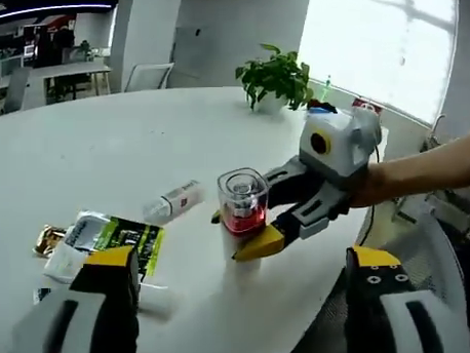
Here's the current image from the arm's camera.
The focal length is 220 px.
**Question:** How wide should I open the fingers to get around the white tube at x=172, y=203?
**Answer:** About 4.3 centimeters across.

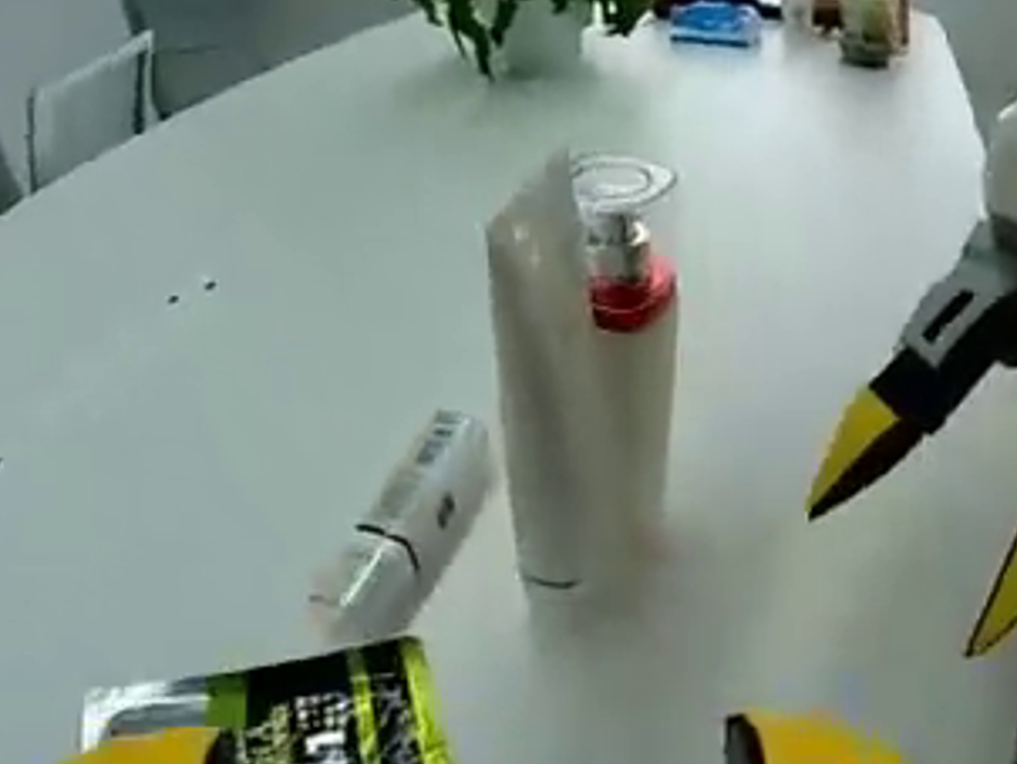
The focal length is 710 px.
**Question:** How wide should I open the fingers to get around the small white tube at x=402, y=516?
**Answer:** About 4.7 centimeters across.

